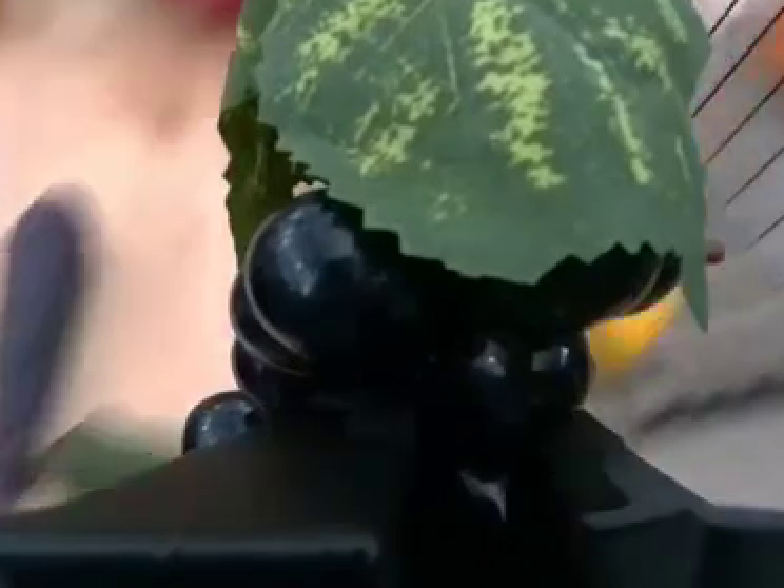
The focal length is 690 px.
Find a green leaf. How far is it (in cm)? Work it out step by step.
Location: (487, 43)
Edge pixels: (260, 120), (690, 120)
Span in pixels = 690 − 260 = 430 px
Real span ≈ 5.3 cm
Depth = focal length × real span ÷ span in pixels = 690 × 5.3 ÷ 430 = 8.5 cm
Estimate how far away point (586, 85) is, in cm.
7.8
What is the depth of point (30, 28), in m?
0.46
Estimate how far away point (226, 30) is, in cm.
46.4
